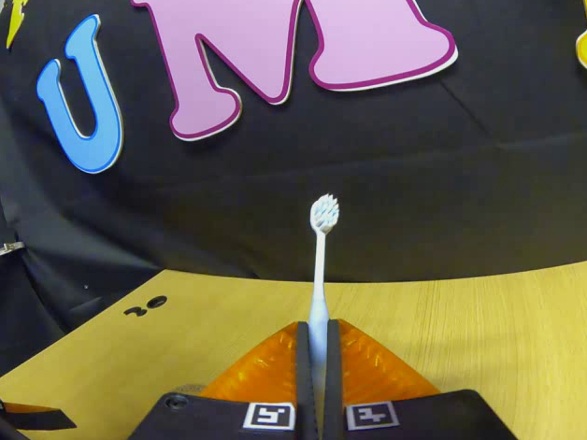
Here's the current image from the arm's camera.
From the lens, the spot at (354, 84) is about 27.1 cm away.
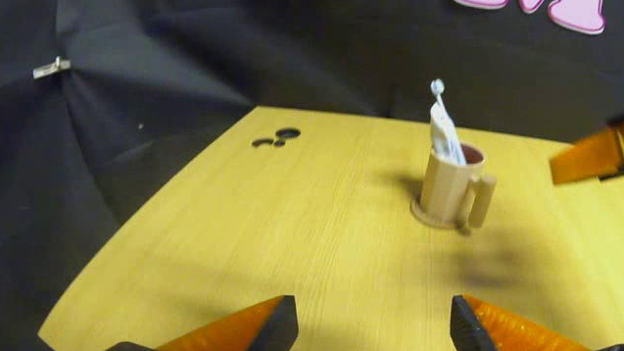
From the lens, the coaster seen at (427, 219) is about 41.9 cm away.
